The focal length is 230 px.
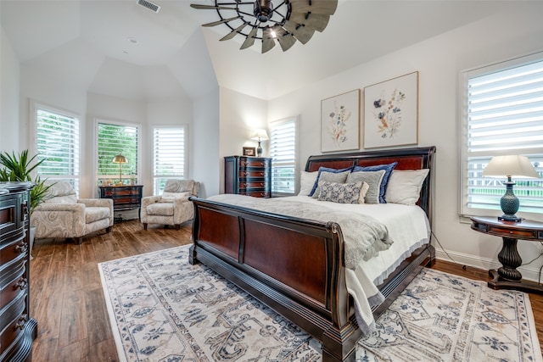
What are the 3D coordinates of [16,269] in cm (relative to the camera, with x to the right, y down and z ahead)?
(-141, 49, 128)

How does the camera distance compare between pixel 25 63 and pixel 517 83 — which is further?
pixel 25 63

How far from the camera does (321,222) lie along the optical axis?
4.66ft

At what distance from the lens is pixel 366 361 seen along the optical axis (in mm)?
1396

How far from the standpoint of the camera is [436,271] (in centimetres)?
272

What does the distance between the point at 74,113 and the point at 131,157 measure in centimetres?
141

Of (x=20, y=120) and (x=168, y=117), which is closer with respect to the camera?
(x=20, y=120)

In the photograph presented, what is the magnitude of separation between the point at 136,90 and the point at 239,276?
5559mm

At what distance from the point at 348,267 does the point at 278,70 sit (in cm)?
449

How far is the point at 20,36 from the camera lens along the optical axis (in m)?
3.43

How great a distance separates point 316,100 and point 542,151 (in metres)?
3.17

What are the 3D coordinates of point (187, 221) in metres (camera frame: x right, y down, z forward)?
(-1.97, 0.95, 5.38)

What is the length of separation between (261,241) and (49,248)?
12.0 ft

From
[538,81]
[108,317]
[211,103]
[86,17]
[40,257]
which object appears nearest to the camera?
[108,317]

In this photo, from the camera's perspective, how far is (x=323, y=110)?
440 centimetres

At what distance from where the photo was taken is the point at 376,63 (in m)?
3.68

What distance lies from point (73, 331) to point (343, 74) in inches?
186

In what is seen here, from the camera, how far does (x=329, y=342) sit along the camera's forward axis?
4.42ft

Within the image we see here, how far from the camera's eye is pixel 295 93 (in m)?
4.97

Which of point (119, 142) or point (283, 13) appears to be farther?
point (119, 142)

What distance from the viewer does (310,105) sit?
15.3 feet

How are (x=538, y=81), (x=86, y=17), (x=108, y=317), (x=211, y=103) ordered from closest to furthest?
1. (x=108, y=317)
2. (x=538, y=81)
3. (x=86, y=17)
4. (x=211, y=103)

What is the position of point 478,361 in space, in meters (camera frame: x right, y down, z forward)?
(1.25, 1.09, 1.40)
